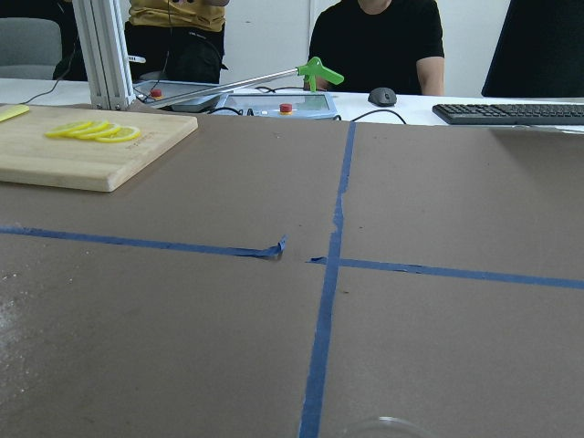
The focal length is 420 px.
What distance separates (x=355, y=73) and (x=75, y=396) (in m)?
1.490

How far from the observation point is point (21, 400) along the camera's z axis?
22.1 centimetres

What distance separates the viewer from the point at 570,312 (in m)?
0.288

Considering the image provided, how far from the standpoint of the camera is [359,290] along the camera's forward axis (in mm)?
306

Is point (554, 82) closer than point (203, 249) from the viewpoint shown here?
No

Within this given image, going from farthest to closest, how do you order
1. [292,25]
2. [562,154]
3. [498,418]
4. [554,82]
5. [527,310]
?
[292,25], [554,82], [562,154], [527,310], [498,418]

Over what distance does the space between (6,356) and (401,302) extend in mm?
250

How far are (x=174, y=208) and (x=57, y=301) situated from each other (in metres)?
0.148

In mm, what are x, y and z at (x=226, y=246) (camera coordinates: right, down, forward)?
(-56, 25, 355)

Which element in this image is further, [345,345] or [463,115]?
[463,115]

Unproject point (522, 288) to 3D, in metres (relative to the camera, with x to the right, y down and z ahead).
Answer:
(0.169, 0.052, 0.310)

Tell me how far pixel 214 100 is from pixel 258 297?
3.099 ft

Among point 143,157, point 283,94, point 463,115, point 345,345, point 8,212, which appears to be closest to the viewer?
point 345,345

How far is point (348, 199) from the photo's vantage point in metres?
0.437

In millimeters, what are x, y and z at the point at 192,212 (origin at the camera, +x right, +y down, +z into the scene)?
(-98, -5, 408)

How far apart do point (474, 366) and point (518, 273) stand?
11.5 centimetres

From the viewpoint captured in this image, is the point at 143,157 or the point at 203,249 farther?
the point at 143,157

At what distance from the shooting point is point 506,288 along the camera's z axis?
310mm

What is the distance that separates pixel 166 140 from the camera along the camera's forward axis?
544 mm

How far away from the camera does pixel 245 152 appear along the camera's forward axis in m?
0.552

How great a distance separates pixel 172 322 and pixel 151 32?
5.556 feet

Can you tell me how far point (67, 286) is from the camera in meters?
0.304

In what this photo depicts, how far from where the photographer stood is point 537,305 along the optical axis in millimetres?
294
